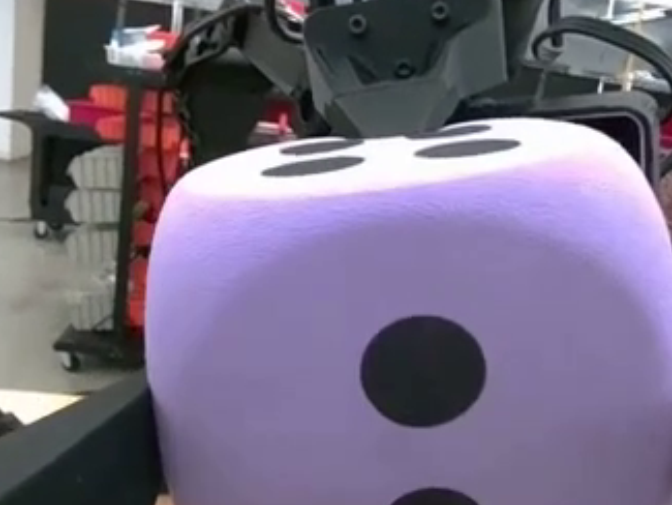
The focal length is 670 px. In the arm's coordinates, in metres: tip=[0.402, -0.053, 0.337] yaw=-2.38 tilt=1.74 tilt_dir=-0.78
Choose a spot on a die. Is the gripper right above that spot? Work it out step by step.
Die: at (416, 328)
Spot straight below the gripper: (413, 394)
Gap right in the picture ≈ -0.004 m
Gap up in the picture ≈ -0.021 m (measured parallel to the ground, though from here the point appears above the landing spot)
Picture right, in the arm's axes = (cos(yaw), sin(yaw)) = (cos(-2.38), sin(-2.38)) = (-0.724, -0.690)
Picture up, in the arm's axes = (-sin(yaw), cos(yaw)) = (0.690, -0.724)
Move = gap right × picture right + gap up × picture up = -0.004 × (-0.724, -0.690) + (-0.021) × (0.690, -0.724) = (-0.012, 0.018) m
Target = tip + move = (0.402, -0.053) + (-0.012, 0.018) = (0.390, -0.035) m
Length of the move = √((-0.012)² + 0.018²) = 0.022 m
Lined up (within 0.02 m)? 0.022 ≥ 0.02, so no
